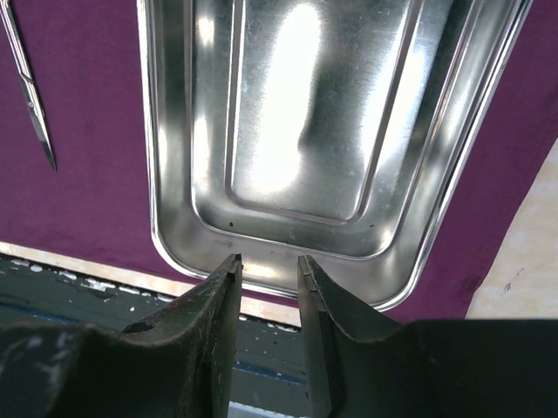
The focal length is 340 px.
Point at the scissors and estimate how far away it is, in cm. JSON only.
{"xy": [28, 83], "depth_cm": 22.3}
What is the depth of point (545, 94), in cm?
17.5
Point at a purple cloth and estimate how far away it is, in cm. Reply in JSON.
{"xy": [84, 211], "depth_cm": 26.6}
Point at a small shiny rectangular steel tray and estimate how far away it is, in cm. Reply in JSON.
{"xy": [312, 124], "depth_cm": 20.3}
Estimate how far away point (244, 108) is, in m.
0.21
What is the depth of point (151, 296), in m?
0.30
